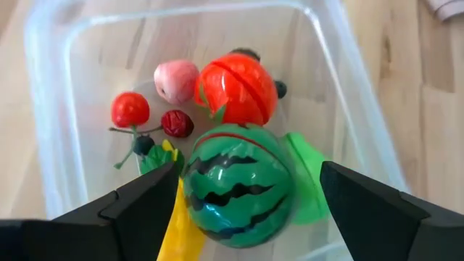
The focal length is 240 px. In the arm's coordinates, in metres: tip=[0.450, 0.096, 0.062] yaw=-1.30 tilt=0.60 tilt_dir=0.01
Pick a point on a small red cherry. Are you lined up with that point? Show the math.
Small red cherry: at (130, 109)
Spot straight below the gripper: (255, 173)
Gap right in the picture ≈ -0.071 m
Gap up in the picture ≈ 0.044 m
Picture right, in the arm's axes = (cos(yaw), sin(yaw)) = (cos(-1.30), sin(-1.30)) = (0.267, -0.964)
Picture up, in the arm's axes = (-sin(yaw), cos(yaw)) = (0.964, 0.267)
Move = gap right × picture right + gap up × picture up = -0.071 × (0.267, -0.964) + 0.044 × (0.964, 0.267) = (0.023, 0.080) m
New position = tip + move = (0.450, 0.096) + (0.023, 0.080) = (0.473, 0.176) m
Distance to move = √(0.023² + 0.080²) = 0.083 m
Lined up (within 0.02 m)? 0.083 ≥ 0.02, so no
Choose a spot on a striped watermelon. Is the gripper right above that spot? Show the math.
Striped watermelon: at (238, 184)
Spot straight below the gripper: (255, 173)
Gap right in the picture ≈ -0.009 m
Gap up in the picture ≈ -0.005 m
Picture right, in the arm's axes = (cos(yaw), sin(yaw)) = (cos(-1.30), sin(-1.30)) = (0.267, -0.964)
Picture up, in the arm's axes = (-sin(yaw), cos(yaw)) = (0.964, 0.267)
Move = gap right × picture right + gap up × picture up = -0.009 × (0.267, -0.964) + (-0.005) × (0.964, 0.267) = (-0.007, 0.007) m
New position = tip + move = (0.450, 0.096) + (-0.007, 0.007) = (0.443, 0.103) m
Distance to move = √((-0.007)² + 0.007²) = 0.010 m
Lined up (within 0.02 m)? 0.010 < 0.02, so yes
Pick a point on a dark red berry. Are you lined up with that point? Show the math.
Dark red berry: at (177, 124)
Spot straight below the gripper: (255, 173)
Gap right in the picture ≈ -0.040 m
Gap up in the picture ≈ 0.038 m
Picture right, in the arm's axes = (cos(yaw), sin(yaw)) = (cos(-1.30), sin(-1.30)) = (0.267, -0.964)
Picture up, in the arm's axes = (-sin(yaw), cos(yaw)) = (0.964, 0.267)
Move = gap right × picture right + gap up × picture up = -0.040 × (0.267, -0.964) + 0.038 × (0.964, 0.267) = (0.026, 0.049) m
New position = tip + move = (0.450, 0.096) + (0.026, 0.049) = (0.476, 0.145) m
Distance to move = √(0.026² + 0.049²) = 0.055 m
Lined up (within 0.02 m)? 0.055 ≥ 0.02, so no
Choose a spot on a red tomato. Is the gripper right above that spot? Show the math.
Red tomato: at (235, 88)
Spot straight below the gripper: (255, 173)
Gap right in the picture ≈ -0.005 m
Gap up in the picture ≈ 0.053 m
Picture right, in the arm's axes = (cos(yaw), sin(yaw)) = (cos(-1.30), sin(-1.30)) = (0.267, -0.964)
Picture up, in the arm's axes = (-sin(yaw), cos(yaw)) = (0.964, 0.267)
Move = gap right × picture right + gap up × picture up = -0.005 × (0.267, -0.964) + 0.053 × (0.964, 0.267) = (0.050, 0.019) m
New position = tip + move = (0.450, 0.096) + (0.050, 0.019) = (0.500, 0.115) m
Distance to move = √(0.050² + 0.019²) = 0.053 m
Lined up (within 0.02 m)? 0.053 ≥ 0.02, so no
